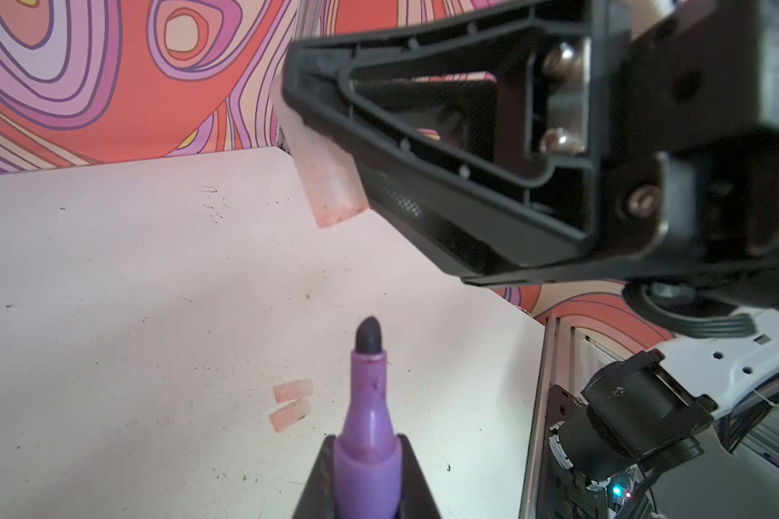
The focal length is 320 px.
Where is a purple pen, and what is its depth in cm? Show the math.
Pixel: (367, 445)
Endpoints: (338, 437), (396, 437)
Size in the image = 396 - 338 = 58 px
Real size ≈ 1.2 cm
Depth = focal length × real size / size in the image = 320 × 1.2 / 58 = 6.6 cm
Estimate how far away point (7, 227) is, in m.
0.352
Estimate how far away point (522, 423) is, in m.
0.385
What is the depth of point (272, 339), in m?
0.359
